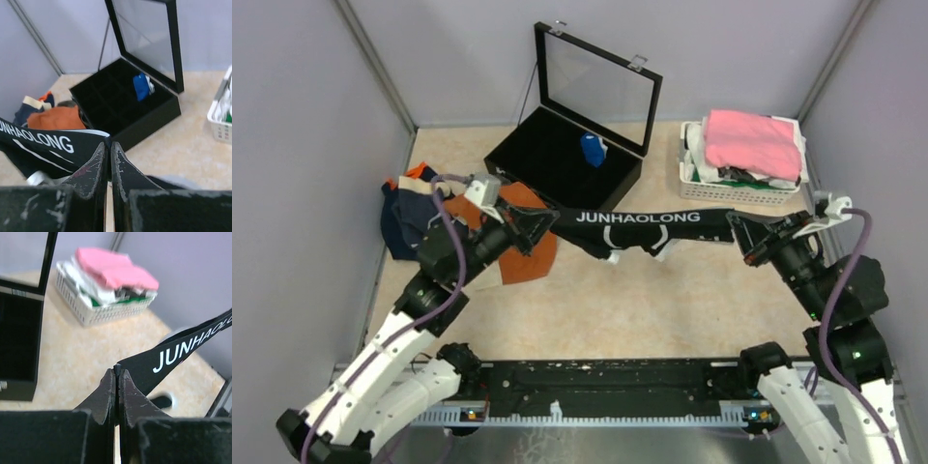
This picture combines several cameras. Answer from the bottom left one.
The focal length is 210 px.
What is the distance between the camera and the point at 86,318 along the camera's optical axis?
1.960ft

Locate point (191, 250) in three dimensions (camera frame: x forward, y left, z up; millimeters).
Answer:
(741, -271, 349)

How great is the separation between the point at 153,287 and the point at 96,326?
0.228m

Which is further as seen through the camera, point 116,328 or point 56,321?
point 116,328

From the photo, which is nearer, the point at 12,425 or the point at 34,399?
the point at 12,425

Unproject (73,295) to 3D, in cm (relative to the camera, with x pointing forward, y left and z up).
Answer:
(60.3, 12.3, 15.1)

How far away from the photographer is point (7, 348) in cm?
41.9

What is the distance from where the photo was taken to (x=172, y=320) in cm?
87.9

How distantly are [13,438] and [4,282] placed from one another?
54.0cm

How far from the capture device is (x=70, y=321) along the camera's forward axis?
0.618 meters

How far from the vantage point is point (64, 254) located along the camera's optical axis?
776 millimetres

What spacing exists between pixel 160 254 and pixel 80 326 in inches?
17.91

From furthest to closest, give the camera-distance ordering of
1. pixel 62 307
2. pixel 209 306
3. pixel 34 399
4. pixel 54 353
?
1. pixel 209 306
2. pixel 62 307
3. pixel 54 353
4. pixel 34 399

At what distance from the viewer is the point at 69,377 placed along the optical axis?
1.636ft

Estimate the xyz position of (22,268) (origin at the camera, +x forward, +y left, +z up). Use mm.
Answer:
(477, 214, 183)

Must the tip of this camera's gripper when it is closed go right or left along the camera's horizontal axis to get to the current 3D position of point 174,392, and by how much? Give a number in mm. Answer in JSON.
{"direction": "right", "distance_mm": 169}

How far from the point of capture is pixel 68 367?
515 mm

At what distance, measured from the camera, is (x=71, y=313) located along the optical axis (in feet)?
2.108

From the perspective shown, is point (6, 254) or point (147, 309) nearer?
point (6, 254)

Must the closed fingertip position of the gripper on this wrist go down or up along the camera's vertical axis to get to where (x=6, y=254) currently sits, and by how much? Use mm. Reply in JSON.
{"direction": "up", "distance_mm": 222}

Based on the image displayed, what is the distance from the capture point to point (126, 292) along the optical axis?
0.612 m

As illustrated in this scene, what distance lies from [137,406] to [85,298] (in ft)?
1.759

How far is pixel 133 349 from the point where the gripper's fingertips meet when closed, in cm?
50.9

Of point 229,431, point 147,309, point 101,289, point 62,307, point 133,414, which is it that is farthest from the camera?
point 147,309

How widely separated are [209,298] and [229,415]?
406 millimetres

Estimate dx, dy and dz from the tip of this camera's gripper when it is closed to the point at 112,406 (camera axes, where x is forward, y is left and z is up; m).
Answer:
(-0.067, 0.003, -0.004)

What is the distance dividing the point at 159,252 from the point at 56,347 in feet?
1.859
